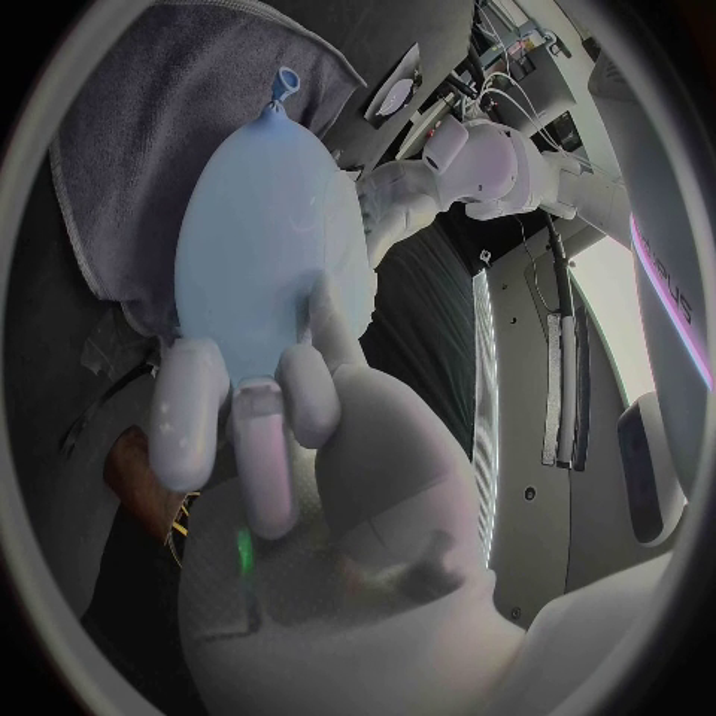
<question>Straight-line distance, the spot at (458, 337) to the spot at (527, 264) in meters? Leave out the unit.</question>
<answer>1.16</answer>
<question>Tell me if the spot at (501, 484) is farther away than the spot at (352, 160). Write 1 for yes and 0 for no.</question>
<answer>1</answer>
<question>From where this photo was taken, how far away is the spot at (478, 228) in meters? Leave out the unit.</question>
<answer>1.94</answer>
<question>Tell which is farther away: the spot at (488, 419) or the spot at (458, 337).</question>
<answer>spot at (458, 337)</answer>
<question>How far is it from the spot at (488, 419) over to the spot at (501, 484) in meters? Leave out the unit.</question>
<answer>0.44</answer>
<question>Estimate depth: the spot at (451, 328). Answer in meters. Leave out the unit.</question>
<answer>1.57</answer>
